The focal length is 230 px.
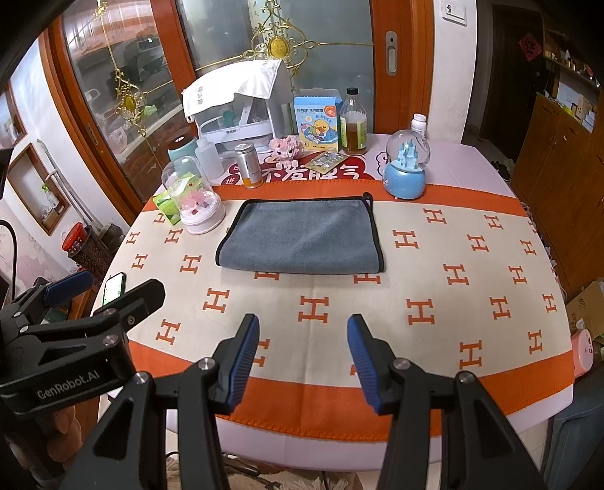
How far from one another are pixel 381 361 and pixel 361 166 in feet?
1.918

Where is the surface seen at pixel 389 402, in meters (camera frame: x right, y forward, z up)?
(0.030, 0.065, -0.050)

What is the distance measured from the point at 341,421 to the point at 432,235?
1.240 feet

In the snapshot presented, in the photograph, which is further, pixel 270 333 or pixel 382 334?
pixel 270 333

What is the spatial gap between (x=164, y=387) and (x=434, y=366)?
0.345 meters

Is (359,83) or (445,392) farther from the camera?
(359,83)

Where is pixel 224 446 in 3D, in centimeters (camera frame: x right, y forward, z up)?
(-11.7, 24.3, -27.7)

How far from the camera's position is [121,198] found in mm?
1057

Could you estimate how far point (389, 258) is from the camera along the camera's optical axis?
0.399 m

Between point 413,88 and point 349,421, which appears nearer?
point 349,421

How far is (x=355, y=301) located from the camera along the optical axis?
0.359 meters

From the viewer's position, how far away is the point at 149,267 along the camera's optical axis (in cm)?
45.9

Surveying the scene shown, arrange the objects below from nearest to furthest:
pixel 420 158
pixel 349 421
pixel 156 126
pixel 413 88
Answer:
pixel 349 421, pixel 420 158, pixel 413 88, pixel 156 126

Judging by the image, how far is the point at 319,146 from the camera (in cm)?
63.3

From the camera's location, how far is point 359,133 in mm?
548

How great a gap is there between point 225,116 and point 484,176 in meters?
0.823

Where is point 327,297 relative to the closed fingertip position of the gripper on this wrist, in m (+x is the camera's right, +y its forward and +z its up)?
(0.038, 0.241, -0.026)

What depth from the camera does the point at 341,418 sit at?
0.259m

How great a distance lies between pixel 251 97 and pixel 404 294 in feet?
2.015

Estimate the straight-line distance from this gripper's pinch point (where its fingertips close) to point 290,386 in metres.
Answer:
0.221

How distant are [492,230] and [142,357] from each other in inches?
31.05

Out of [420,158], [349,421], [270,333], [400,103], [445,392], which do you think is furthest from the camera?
[400,103]

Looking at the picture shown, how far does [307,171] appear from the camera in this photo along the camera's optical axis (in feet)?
1.914

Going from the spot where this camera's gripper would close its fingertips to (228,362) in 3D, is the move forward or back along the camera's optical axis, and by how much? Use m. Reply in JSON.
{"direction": "back", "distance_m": 0.046}

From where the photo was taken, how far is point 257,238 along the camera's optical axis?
446 mm

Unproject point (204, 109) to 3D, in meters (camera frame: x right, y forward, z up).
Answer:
(-0.281, 0.511, 0.425)

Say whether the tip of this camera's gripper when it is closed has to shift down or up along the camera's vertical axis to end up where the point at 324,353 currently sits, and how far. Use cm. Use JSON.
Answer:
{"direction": "down", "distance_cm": 10.2}
